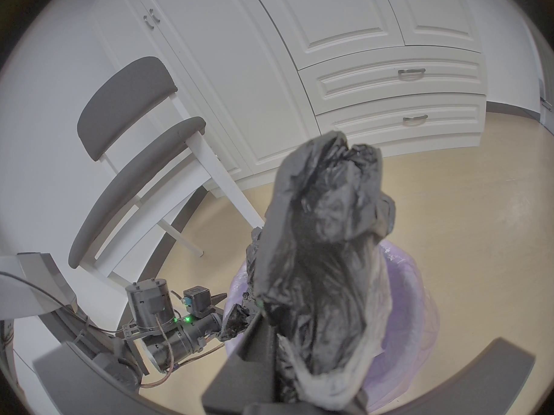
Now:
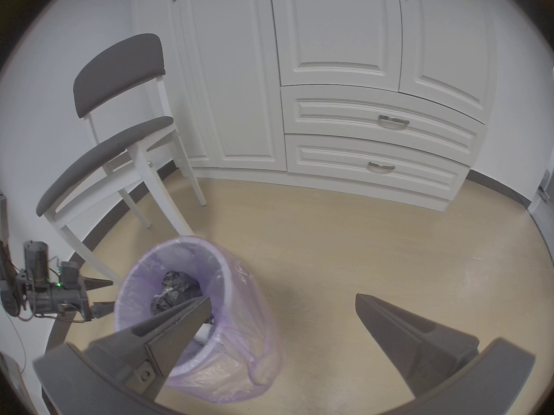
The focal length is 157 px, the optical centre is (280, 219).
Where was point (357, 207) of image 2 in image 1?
[407, 165]
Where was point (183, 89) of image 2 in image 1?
[194, 108]
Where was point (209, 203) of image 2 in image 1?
[258, 211]
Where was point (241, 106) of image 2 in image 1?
[262, 103]
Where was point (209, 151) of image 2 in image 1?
[239, 162]
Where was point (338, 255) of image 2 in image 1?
[417, 212]
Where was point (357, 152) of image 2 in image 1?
[390, 112]
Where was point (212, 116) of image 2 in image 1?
[234, 124]
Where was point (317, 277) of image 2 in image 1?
[409, 238]
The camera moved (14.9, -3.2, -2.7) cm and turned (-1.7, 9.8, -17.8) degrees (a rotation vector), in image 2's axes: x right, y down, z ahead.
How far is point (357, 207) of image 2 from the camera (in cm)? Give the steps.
Same point in image 1: (407, 165)
Lens distortion: too large to triangulate
Estimated depth ≈ 62.8 cm
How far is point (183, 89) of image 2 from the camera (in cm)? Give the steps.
Same point in image 1: (194, 108)
Lens distortion: too large to triangulate
Estimated depth ≈ 52.9 cm
